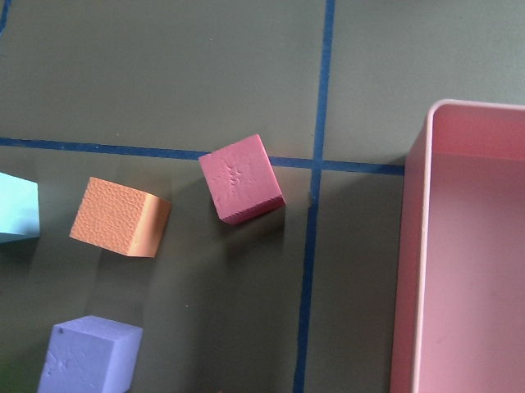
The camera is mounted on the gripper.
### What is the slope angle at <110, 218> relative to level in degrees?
~2°

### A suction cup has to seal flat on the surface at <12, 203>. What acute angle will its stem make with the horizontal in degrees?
~0°

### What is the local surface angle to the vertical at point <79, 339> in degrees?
~88°

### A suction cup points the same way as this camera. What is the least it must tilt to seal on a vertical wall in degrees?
~79°

